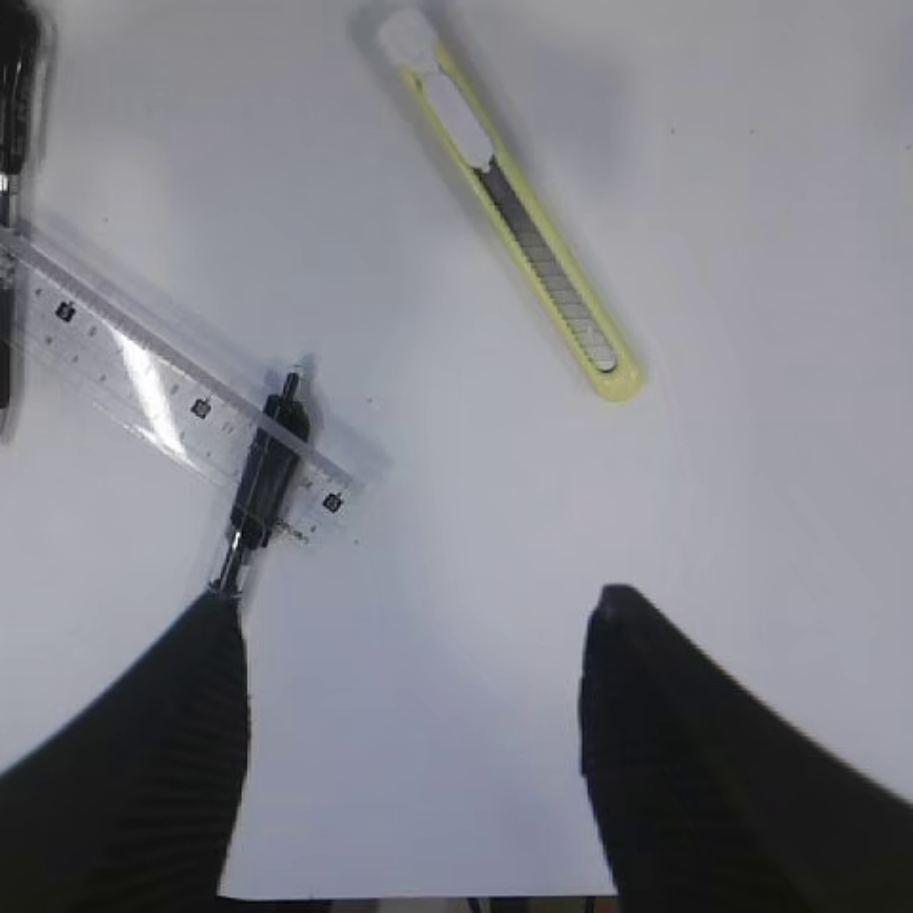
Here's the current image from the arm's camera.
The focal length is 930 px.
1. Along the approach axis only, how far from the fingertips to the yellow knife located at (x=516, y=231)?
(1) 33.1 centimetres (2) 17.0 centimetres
2
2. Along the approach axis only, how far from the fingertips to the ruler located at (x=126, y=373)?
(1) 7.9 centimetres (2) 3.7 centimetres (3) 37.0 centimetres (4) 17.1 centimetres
4
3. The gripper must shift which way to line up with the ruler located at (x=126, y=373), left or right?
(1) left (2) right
1
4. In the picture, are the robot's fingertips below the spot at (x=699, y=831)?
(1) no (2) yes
1
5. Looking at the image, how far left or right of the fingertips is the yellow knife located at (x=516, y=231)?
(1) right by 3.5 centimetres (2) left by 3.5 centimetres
1
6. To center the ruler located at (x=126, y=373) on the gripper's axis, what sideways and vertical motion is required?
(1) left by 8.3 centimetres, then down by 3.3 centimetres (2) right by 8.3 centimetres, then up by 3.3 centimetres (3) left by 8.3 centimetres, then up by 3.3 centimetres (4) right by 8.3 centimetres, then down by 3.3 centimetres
1
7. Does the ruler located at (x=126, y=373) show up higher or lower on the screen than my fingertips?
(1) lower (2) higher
2
